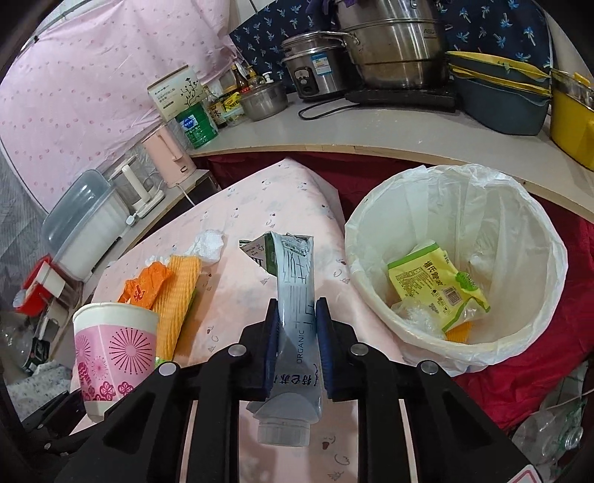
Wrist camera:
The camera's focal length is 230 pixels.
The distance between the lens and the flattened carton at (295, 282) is 4.7 inches.
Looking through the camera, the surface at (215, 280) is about 12.0 inches away.
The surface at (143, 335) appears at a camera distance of 5.3 inches.
